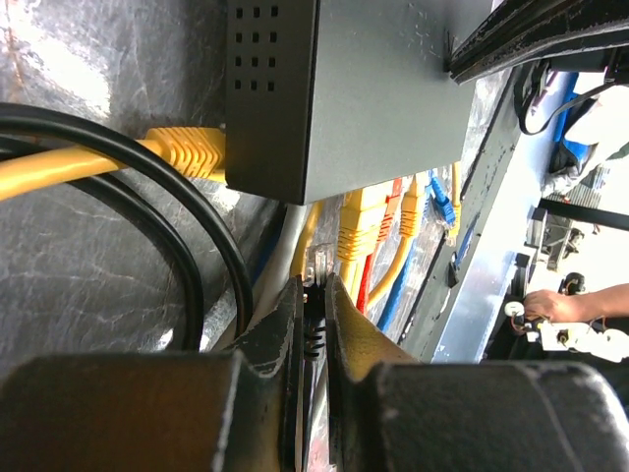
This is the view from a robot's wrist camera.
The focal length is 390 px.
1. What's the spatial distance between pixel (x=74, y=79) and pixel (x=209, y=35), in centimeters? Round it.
around 4 centimeters
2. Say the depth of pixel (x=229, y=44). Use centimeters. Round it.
around 10 centimeters
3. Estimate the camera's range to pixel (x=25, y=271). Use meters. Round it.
around 0.08 meters
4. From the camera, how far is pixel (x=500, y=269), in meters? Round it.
around 0.67 meters
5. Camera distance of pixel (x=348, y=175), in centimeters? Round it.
around 11 centimeters
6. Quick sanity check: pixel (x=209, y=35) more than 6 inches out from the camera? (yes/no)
no
